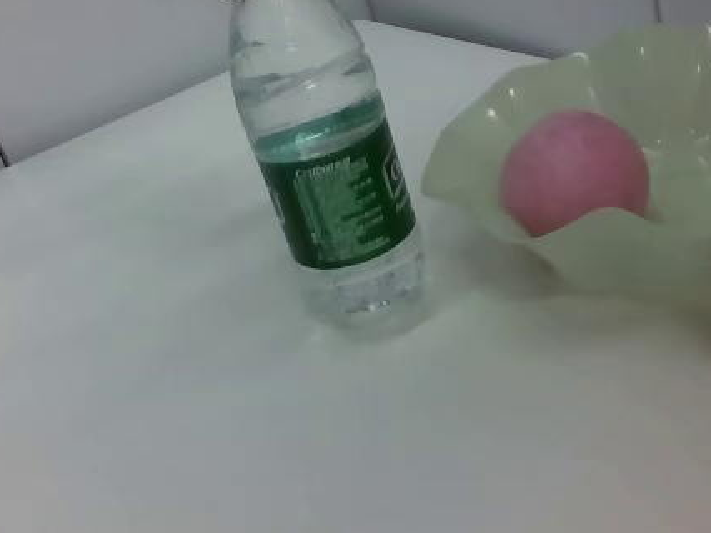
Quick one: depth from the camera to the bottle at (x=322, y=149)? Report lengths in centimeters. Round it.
About 42 centimeters

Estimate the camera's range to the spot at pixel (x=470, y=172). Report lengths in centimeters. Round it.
About 48 centimeters

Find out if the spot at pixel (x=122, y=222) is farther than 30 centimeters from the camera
Yes

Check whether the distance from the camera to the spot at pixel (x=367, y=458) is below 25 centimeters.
No

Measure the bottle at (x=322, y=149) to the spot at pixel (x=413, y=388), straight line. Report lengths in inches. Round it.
About 4 inches

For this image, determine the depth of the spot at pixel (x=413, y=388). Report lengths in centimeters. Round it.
About 42 centimeters

